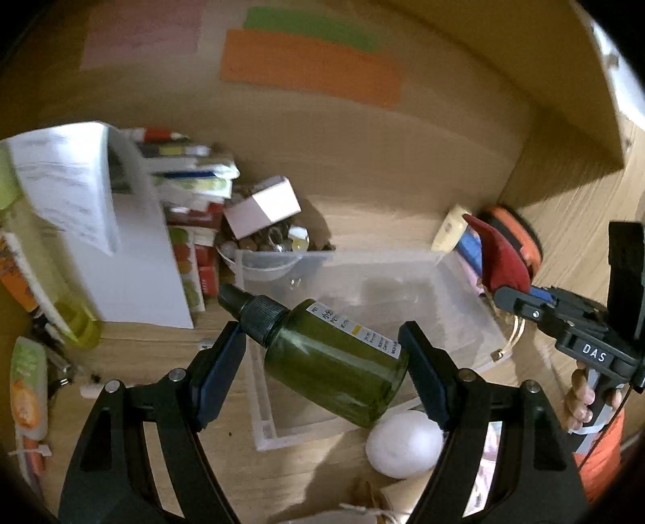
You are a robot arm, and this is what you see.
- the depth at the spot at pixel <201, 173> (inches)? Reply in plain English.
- The z-distance from the camera to the spot at pixel <201, 173> is 7.0 in.
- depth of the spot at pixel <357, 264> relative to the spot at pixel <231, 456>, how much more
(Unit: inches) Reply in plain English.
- How much farther the spot at pixel <357, 264> is than the spot at pixel <231, 456> from the camera: 7.1 in.
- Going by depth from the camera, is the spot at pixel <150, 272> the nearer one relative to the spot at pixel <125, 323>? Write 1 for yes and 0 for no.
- 1
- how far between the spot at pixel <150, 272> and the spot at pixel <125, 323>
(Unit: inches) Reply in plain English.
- The direct distance between the spot at pixel <150, 272> and the spot at pixel <125, 323> works out to 4.0 in.
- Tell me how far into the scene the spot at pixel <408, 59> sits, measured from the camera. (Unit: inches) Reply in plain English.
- Looking through the camera, the spot at pixel <408, 59> is about 8.3 in away.
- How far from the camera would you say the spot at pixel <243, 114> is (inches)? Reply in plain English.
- The distance from the camera to the spot at pixel <243, 114> is 8.8 in.
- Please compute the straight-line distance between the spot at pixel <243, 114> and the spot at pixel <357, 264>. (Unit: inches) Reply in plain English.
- The distance separating the spot at pixel <243, 114> and the spot at pixel <357, 264> is roughly 9.2 in.
